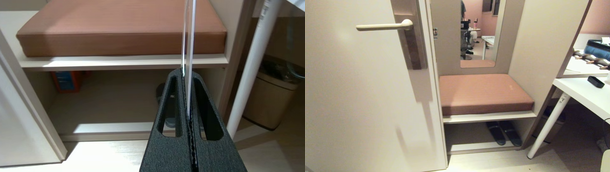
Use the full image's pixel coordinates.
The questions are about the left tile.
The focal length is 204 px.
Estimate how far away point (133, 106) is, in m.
1.05
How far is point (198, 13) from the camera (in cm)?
76.6
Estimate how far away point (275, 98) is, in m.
0.89
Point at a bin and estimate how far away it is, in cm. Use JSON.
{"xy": [272, 98], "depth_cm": 89.7}
